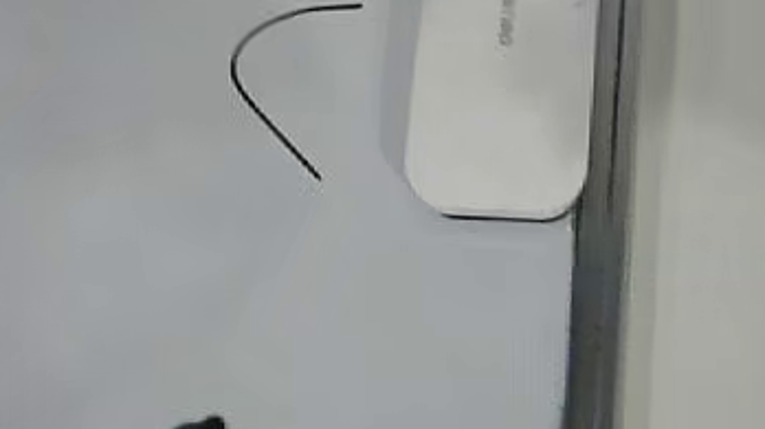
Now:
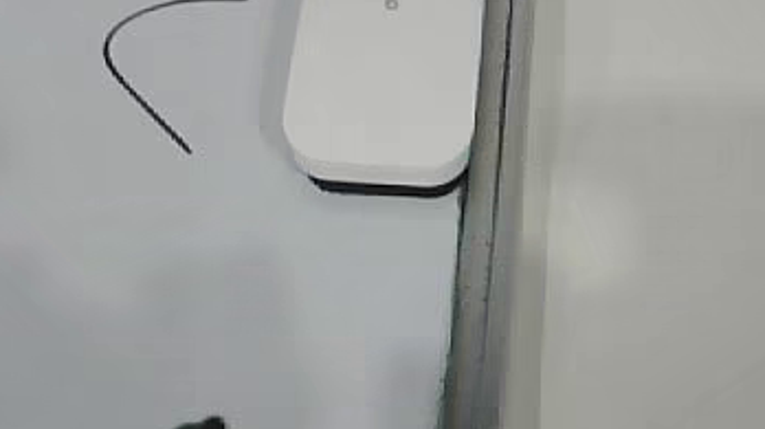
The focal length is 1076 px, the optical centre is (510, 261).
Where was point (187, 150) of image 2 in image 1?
[317, 177]
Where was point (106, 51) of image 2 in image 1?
[233, 71]
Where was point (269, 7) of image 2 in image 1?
[384, 16]
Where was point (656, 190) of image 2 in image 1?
[761, 205]
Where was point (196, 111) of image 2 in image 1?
[324, 133]
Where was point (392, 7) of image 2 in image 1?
[505, 43]
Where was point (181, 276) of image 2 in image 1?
[324, 305]
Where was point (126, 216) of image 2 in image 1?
[271, 246]
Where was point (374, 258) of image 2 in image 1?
[495, 287]
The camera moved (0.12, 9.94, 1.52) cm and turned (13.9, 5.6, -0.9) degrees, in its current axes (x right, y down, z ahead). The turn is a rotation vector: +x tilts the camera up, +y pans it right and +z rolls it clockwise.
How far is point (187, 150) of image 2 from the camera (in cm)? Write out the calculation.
Same point in image 1: (317, 177)
Lens distortion: small
Corrected for the turn = (317, 177) rotated by (-13.9, -5.6, 0.9) degrees = (202, 437)
Disparity in y = 437 - 150 = 287 px
Pixels from centre = 437 - 261 = 176 px
Depth = (focal length × move down - pixels from centre × move ahead) / disparity = (1076 × 9.94 - 176 × 1.52) / 287 = (10695.44 - 267.52) / 287 = 10427.92 / 287 = 36.3 cm
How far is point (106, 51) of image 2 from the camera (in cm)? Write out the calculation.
Same point in image 1: (233, 71)
Lens distortion: small
Corrected for the turn = (233, 71) rotated by (-13.9, -5.6, 0.9) degrees = (123, 327)
Disparity in y = 327 - 51 = 276 px
Pixels from centre = 327 - 261 = 66 px
Depth = (focal length × move down - pixels from centre × move ahead) / disparity = (1076 × 9.94 - 66 × 1.52) / 276 = (10695.44 - 100.32) / 276 = 10595.12 / 276 = 38.4 cm
